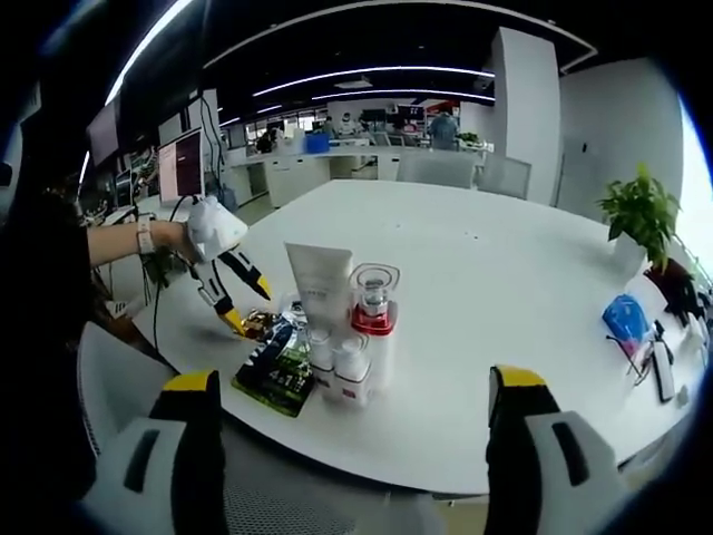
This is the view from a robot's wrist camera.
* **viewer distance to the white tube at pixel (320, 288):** 0.20 metres
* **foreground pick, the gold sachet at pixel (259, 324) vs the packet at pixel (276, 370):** the packet
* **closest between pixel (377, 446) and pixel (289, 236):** pixel (377, 446)
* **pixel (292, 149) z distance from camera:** 2.71 metres
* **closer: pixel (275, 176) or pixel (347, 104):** pixel (275, 176)
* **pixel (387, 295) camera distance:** 0.19 metres
